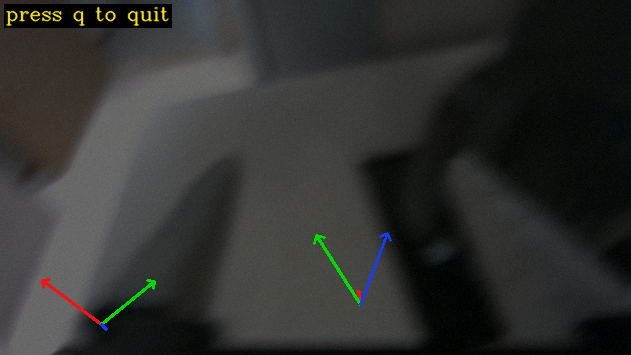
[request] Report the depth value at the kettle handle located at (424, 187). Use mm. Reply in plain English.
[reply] Estimated at 230 mm.
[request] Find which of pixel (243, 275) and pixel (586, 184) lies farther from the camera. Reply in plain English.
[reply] Pixel (243, 275).
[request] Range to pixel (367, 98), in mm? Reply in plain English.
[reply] Close to 564 mm.
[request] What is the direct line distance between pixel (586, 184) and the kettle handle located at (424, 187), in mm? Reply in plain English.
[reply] Just about 97 mm.
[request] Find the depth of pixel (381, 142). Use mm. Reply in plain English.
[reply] The depth is 493 mm.
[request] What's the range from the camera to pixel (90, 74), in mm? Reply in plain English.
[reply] Looks like 2278 mm.
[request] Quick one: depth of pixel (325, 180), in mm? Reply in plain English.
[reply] 463 mm, roughly.
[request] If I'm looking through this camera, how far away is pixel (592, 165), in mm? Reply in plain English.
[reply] Roughly 192 mm.
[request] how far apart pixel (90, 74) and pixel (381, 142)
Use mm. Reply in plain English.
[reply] Roughly 2575 mm.
